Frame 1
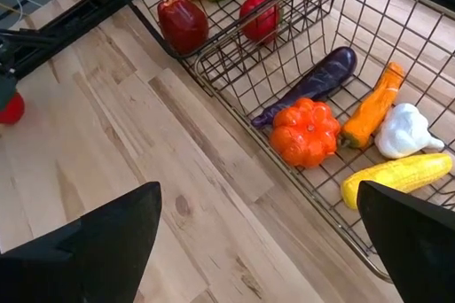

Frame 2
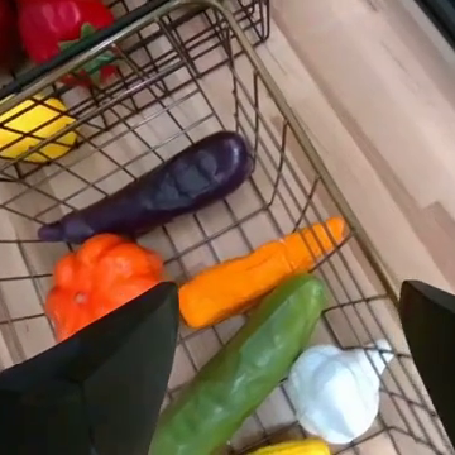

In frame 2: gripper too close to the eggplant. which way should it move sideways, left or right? Right
